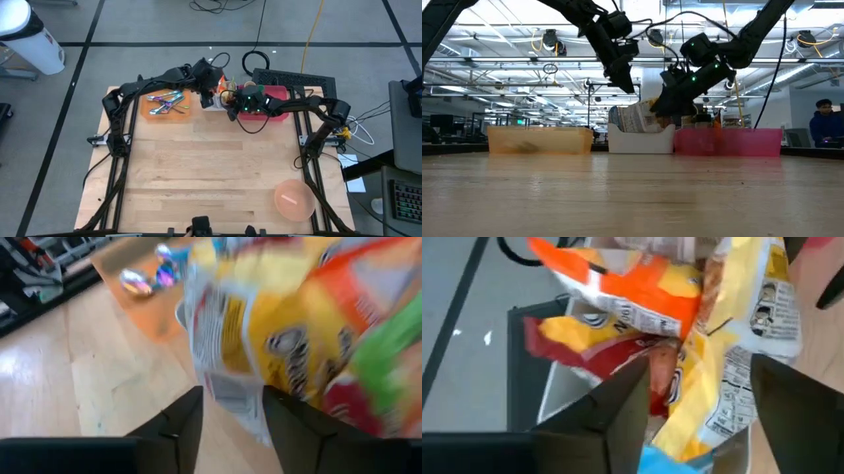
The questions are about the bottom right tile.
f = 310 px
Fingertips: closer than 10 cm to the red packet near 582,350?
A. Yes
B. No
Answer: A.
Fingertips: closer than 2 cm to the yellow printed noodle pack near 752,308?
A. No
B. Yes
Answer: A.
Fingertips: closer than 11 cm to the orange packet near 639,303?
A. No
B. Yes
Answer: B.
